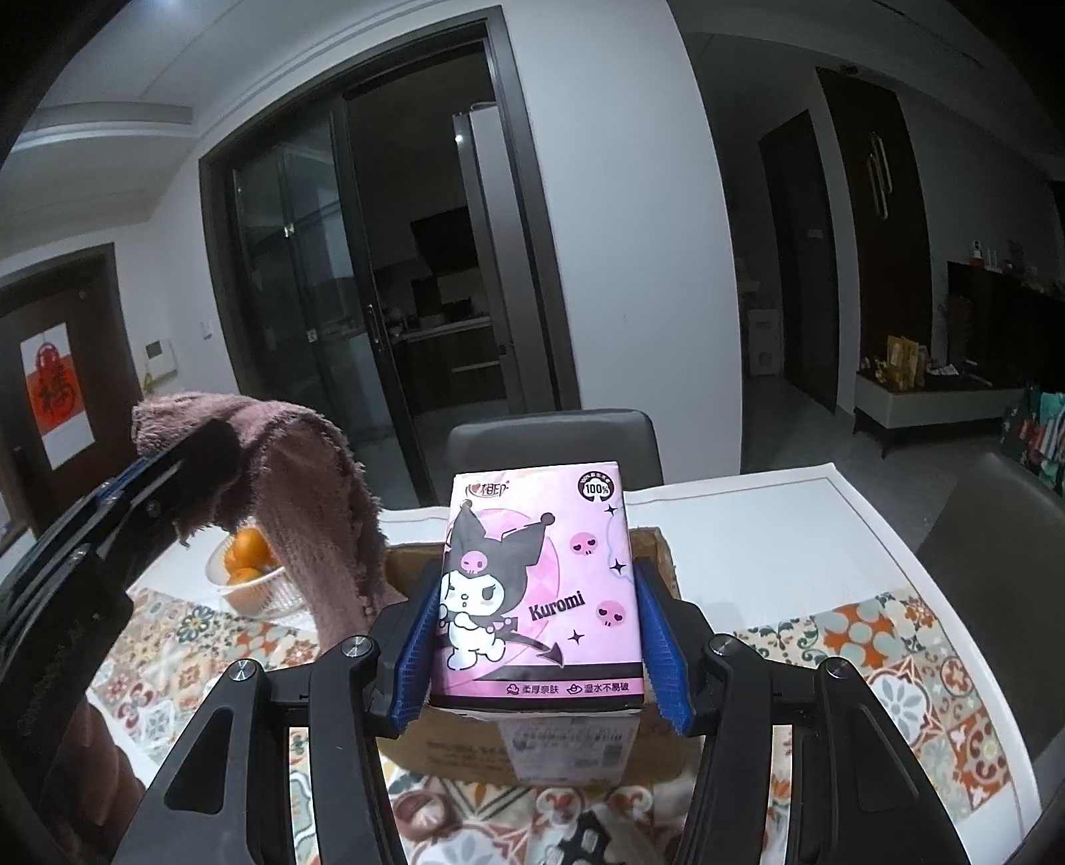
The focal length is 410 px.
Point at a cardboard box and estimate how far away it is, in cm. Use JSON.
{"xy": [441, 743], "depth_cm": 20.8}
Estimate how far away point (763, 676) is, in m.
0.061
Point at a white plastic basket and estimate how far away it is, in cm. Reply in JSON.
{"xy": [271, 596], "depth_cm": 46.3}
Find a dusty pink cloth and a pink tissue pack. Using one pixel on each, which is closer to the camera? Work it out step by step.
Dusty pink cloth: at (301, 484), depth ~ 13.9 cm
Pink tissue pack: at (538, 626), depth ~ 9.1 cm
Compare the depths: 9.1 < 13.9
Answer: pink tissue pack
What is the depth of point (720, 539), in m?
0.474
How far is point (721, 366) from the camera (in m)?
1.285
